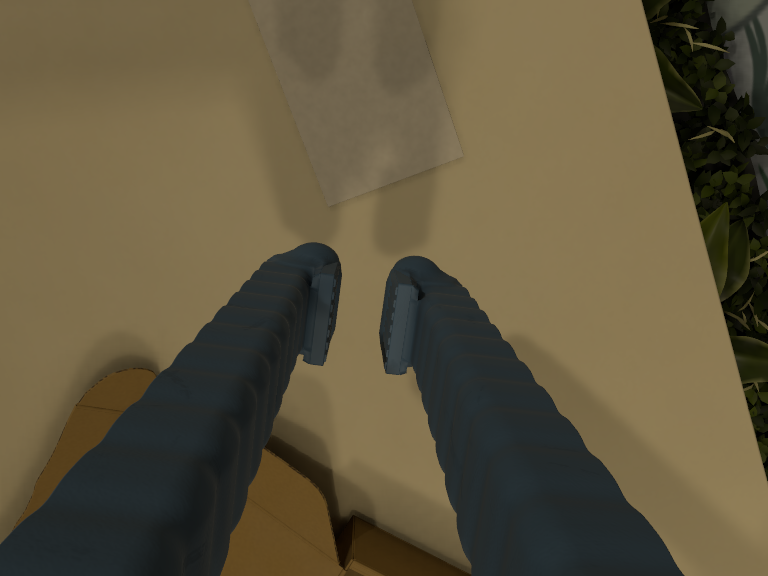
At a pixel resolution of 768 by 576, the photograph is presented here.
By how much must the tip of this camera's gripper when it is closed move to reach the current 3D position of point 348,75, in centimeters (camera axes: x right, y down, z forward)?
(-1.1, -13.5, 10.6)

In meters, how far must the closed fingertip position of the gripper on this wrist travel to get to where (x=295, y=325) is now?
0.081

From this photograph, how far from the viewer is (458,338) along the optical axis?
20.7cm

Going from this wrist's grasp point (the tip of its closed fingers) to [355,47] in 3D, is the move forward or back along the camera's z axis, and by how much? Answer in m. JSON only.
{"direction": "forward", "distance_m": 0.103}

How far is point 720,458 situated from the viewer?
47.4 cm

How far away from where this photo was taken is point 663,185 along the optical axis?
430 millimetres

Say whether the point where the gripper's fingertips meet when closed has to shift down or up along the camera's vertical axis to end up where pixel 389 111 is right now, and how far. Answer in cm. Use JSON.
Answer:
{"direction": "up", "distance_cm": 11.5}

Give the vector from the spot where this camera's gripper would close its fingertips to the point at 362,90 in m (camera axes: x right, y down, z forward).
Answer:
(-0.003, -0.127, 0.109)

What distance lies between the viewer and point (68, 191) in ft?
1.384

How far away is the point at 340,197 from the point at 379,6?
11.4 cm

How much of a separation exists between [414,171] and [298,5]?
0.118 metres

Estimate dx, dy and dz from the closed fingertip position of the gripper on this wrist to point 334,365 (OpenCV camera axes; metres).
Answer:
(-0.022, 0.043, 0.149)

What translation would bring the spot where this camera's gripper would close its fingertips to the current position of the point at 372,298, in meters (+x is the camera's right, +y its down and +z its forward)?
(0.003, -0.001, 0.139)

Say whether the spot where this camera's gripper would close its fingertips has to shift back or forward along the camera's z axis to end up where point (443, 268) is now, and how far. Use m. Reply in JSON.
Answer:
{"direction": "forward", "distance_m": 0.136}

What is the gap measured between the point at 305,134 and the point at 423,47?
0.087 meters

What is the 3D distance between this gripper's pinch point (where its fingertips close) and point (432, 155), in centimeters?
15.4

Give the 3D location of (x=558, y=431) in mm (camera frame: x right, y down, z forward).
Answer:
(37, 30, 145)

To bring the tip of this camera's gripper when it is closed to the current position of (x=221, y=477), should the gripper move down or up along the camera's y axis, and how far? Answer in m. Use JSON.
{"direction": "down", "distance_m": 0.025}

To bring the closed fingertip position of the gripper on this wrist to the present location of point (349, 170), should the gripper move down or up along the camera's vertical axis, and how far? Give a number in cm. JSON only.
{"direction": "up", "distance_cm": 8.0}

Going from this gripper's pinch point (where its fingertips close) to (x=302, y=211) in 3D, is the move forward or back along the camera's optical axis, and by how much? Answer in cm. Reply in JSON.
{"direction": "forward", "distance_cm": 12.5}
